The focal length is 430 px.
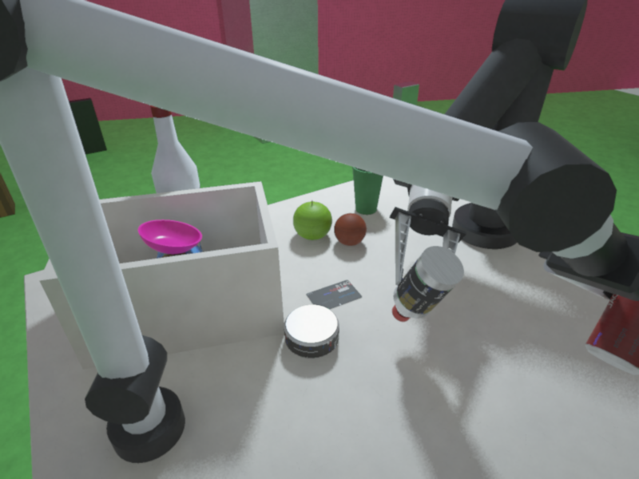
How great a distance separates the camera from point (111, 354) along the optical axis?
1.431 ft

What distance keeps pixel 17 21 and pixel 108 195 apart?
8.565 feet

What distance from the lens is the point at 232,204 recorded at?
0.75 meters

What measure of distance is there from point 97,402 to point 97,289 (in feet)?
0.49

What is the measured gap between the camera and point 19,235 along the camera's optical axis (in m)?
2.27

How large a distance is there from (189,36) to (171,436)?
17.82 inches

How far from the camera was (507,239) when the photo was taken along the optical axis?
2.806ft

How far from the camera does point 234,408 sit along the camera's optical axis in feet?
1.91

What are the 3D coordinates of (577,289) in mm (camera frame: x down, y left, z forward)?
(89, -458, 771)

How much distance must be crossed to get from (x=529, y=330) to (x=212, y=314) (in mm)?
497

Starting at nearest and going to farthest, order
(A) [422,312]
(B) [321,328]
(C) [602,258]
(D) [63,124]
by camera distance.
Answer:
1. (D) [63,124]
2. (C) [602,258]
3. (A) [422,312]
4. (B) [321,328]

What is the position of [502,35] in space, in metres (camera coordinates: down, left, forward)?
(-0.331, -0.298, 0.704)

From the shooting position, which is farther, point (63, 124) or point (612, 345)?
point (612, 345)

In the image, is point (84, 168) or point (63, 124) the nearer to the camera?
point (63, 124)

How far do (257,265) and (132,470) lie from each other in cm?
28.8

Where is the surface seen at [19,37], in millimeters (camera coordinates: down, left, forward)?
(-121, 179, 259)

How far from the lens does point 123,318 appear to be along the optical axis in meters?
0.43

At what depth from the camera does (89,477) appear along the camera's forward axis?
509 mm

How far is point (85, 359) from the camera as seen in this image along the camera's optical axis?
627mm

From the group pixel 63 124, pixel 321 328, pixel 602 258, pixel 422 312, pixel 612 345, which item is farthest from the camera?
pixel 321 328

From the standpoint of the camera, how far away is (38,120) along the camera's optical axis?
0.995 ft

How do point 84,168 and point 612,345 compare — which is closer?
point 84,168

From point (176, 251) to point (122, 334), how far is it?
0.22 m
